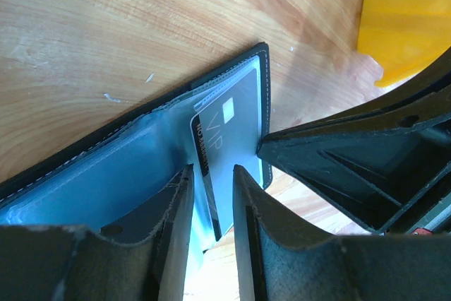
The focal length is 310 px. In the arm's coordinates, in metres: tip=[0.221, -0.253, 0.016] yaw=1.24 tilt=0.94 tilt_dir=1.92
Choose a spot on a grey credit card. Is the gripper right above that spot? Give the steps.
Grey credit card: pixel (226, 124)
Where the gripper would land: (206, 167)
Error right in the image ~ 0.014 m
Error up in the image ~ 0.020 m
Image right, in the arm's axes = (cos(yaw), sin(yaw)) = (cos(1.24), sin(1.24)) = (0.325, 0.946)
Image up, in the arm's axes = (-sin(yaw), cos(yaw)) = (-0.946, 0.325)
Move = error right * image right + error up * image up = 0.014 * (0.325, 0.946) + 0.020 * (-0.946, 0.325) = (-0.014, 0.020) m
Target = tip + move = (0.221, -0.253) + (-0.014, 0.020) = (0.207, -0.233) m
Distance to move = sqrt((-0.014)**2 + 0.020**2) = 0.024 m
Lined up (within 0.02 m)? 0.024 >= 0.02, so no
